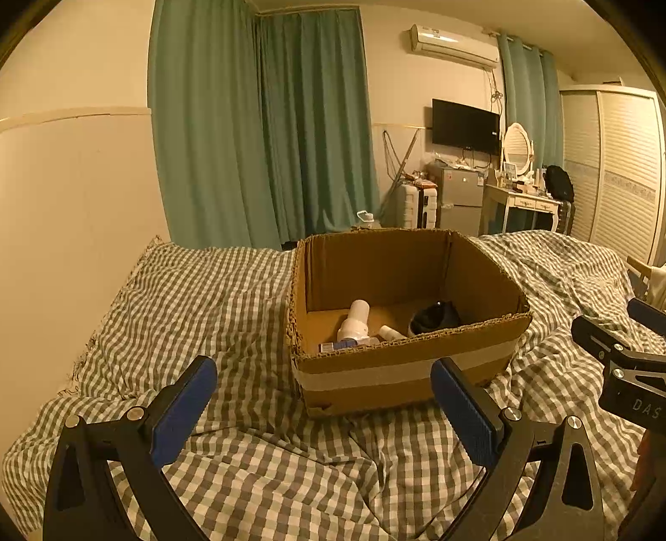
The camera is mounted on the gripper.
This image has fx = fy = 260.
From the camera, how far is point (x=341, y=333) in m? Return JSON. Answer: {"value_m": 0.369}
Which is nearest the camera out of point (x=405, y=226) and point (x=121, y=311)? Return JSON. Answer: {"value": "point (x=121, y=311)"}
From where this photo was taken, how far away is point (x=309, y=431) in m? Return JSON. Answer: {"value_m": 0.270}
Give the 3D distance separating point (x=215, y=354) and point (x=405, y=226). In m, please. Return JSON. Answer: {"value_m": 1.867}
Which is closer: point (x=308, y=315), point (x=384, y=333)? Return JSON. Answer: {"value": "point (x=384, y=333)"}
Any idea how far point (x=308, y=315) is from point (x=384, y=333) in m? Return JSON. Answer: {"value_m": 0.139}
